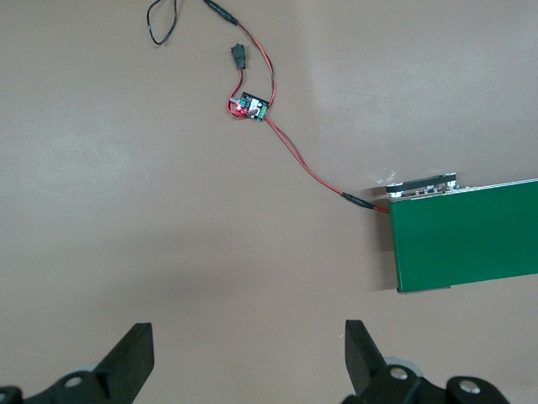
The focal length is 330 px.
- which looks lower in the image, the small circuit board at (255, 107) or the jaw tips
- the jaw tips
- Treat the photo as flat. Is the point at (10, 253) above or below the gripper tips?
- above
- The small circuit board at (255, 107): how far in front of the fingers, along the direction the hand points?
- about 15.8 inches
